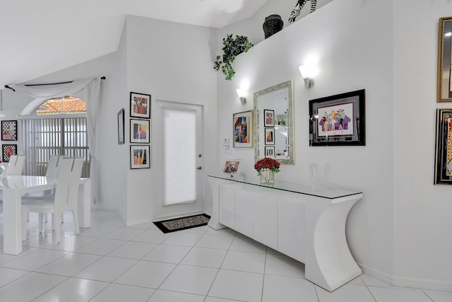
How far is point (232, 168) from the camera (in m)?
3.477
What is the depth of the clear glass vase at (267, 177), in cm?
268.6
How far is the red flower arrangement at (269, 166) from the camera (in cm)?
261.1
